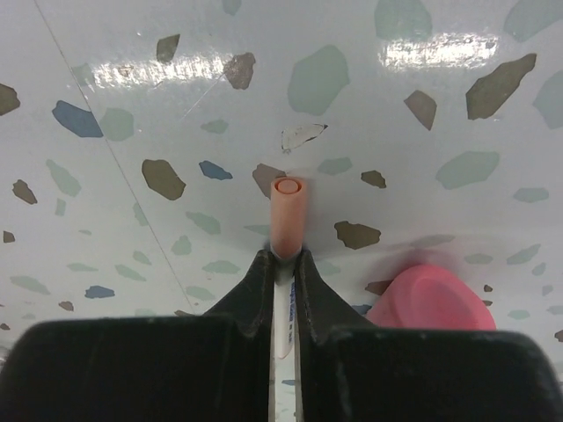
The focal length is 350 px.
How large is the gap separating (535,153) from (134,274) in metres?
0.174

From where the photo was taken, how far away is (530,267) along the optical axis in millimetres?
146

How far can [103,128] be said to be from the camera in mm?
115

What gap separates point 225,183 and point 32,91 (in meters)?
0.066

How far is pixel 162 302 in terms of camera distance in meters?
0.187

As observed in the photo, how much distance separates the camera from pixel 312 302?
90 millimetres

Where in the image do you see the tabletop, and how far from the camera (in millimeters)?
(132, 132), 115 millimeters

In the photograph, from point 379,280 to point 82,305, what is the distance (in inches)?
6.50

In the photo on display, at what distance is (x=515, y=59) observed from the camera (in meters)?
0.091

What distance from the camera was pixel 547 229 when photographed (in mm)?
131

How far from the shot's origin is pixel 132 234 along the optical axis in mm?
150

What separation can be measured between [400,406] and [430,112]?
3.65 inches

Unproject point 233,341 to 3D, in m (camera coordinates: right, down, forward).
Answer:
(-0.007, 0.015, 0.041)

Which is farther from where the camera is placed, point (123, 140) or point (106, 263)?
point (106, 263)

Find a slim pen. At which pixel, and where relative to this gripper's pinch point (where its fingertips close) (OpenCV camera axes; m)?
[283,265], offset (-0.001, 0.002, -0.006)

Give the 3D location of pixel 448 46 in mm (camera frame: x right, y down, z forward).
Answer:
(42, -45, 90)

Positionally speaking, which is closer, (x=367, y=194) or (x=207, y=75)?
(x=207, y=75)

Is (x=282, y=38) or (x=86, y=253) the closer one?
(x=282, y=38)

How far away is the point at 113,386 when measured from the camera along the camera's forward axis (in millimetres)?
31
